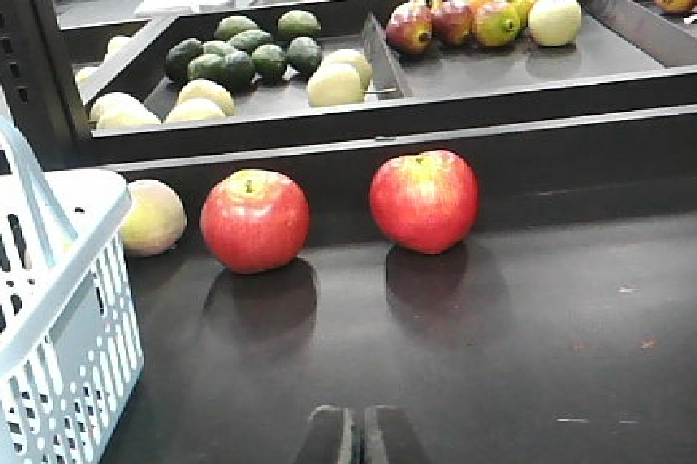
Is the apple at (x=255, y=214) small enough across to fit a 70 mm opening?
No.
